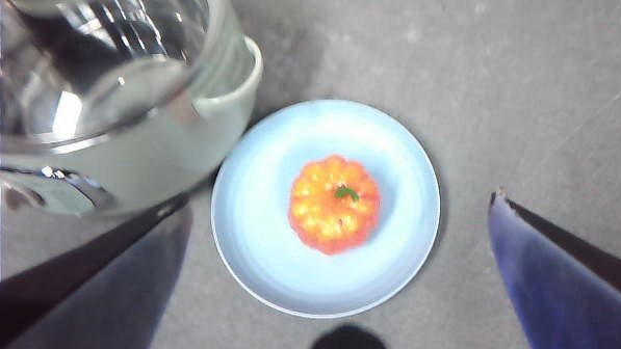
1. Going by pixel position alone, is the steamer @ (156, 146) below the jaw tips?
no
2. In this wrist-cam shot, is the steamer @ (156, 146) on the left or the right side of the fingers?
left
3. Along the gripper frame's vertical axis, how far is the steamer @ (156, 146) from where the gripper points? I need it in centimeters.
down 7.8
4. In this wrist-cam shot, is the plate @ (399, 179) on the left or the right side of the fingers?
right
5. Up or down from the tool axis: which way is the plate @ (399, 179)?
down
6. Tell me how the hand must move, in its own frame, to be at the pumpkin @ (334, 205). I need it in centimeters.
left 0.5 / down 12.9 / forward 20.6
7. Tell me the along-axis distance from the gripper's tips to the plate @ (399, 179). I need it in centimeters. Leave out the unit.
27.0
